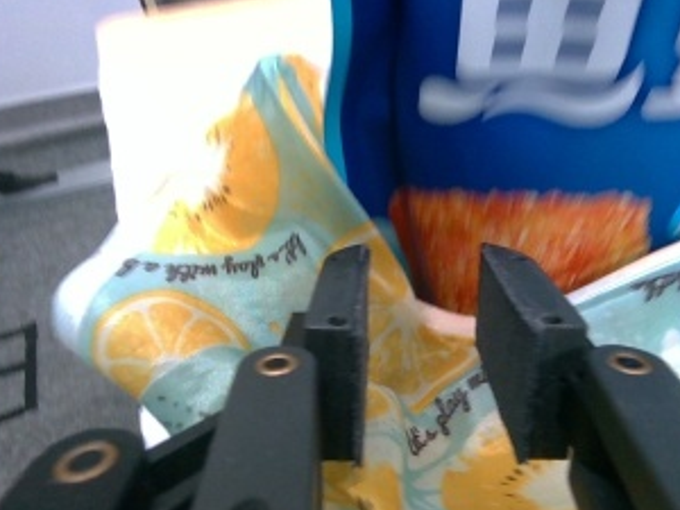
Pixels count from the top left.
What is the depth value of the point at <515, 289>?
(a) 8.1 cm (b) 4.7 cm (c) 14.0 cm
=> a
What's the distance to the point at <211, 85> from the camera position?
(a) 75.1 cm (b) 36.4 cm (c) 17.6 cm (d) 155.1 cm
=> b
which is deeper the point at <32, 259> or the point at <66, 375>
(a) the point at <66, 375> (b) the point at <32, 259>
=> b
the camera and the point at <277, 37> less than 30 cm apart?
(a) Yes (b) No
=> b
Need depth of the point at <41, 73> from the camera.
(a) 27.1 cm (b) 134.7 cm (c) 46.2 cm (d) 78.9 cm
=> b
